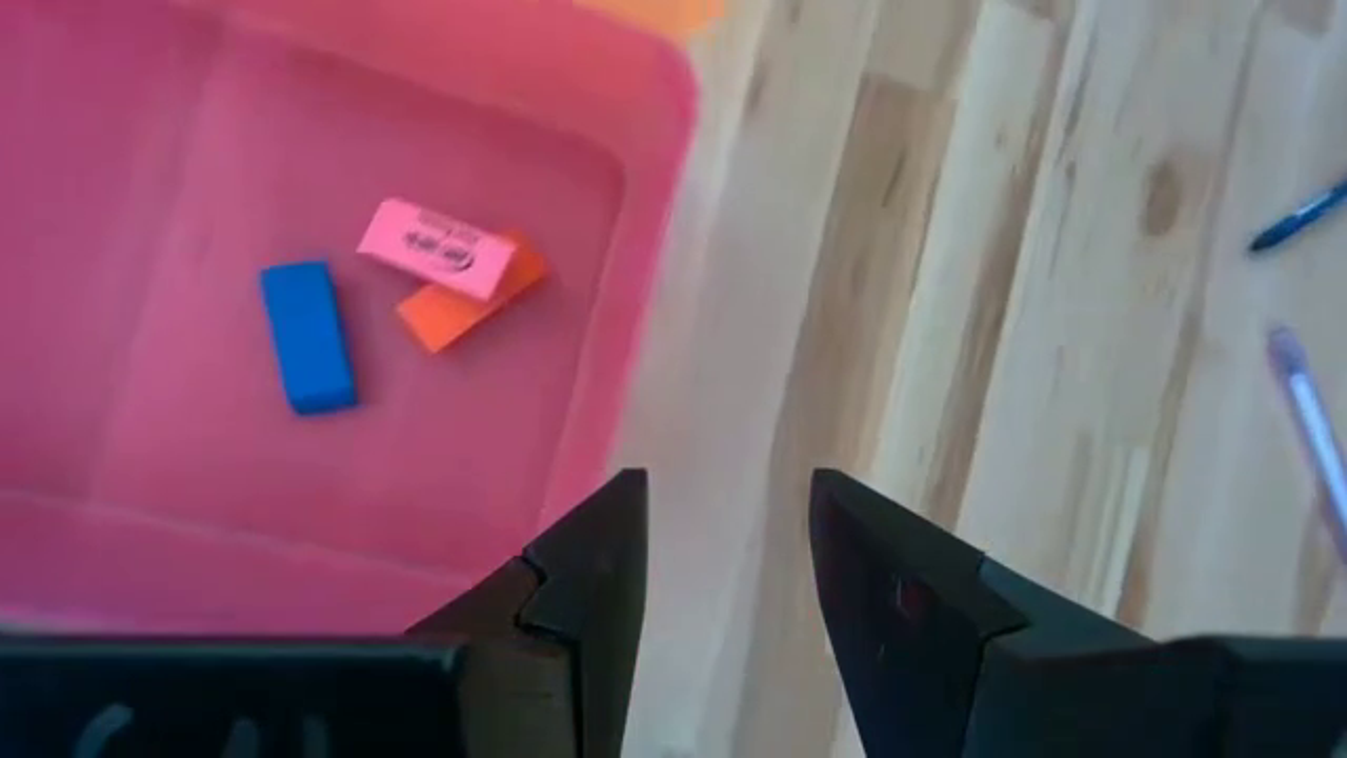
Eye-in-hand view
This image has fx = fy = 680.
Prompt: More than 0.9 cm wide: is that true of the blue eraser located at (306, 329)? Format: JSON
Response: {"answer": true}

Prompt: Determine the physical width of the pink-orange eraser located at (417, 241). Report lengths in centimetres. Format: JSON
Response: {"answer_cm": 2.3}

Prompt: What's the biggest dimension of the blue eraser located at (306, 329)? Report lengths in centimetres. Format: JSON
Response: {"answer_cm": 4.8}

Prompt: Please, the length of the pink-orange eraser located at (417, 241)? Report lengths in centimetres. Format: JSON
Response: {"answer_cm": 4.8}

